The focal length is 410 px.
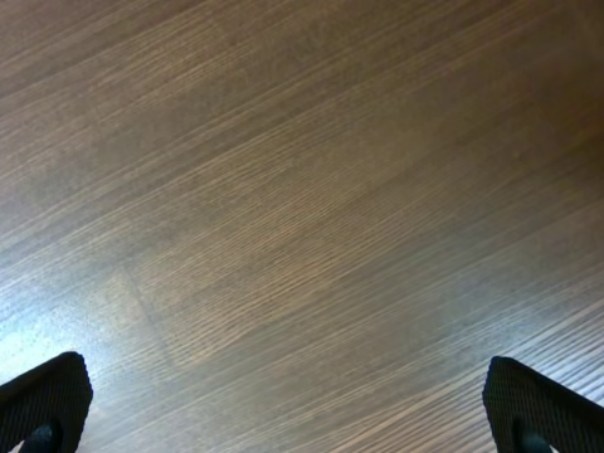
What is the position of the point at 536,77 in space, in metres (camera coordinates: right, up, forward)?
(0.192, 0.122, 0.338)

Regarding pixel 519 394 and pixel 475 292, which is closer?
pixel 519 394

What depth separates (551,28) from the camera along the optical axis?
338 millimetres

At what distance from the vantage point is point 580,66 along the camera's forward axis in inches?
13.34

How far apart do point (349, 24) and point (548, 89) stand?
0.563ft

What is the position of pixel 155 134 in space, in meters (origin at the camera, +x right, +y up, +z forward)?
(-0.121, 0.076, 0.332)

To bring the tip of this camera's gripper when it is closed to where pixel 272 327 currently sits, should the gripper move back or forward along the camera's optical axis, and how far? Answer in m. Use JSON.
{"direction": "forward", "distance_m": 0.242}

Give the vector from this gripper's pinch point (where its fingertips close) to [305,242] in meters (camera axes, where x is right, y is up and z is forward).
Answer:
(0.006, 0.022, 0.241)

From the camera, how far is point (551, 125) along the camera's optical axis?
0.339 meters

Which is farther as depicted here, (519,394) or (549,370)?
(549,370)

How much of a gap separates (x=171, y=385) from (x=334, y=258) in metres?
0.172

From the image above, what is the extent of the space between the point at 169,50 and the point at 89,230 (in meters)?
0.163

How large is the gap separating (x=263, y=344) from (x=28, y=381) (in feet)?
0.897

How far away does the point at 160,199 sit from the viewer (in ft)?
1.092

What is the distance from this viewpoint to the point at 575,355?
0.344 metres

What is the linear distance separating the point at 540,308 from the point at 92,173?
0.387m

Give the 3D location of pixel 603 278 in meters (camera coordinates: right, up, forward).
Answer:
(0.248, -0.043, 0.343)

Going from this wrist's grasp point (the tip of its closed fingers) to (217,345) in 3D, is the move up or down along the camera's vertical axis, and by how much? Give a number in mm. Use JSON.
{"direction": "down", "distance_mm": 64}

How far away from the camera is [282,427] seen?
339 millimetres

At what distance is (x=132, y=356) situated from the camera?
335 millimetres

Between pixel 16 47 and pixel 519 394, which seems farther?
pixel 16 47

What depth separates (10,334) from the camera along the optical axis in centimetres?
33.2

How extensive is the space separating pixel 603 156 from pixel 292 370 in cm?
31.1

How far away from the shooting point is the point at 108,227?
33.2 cm

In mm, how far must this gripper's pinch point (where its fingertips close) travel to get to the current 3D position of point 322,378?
261
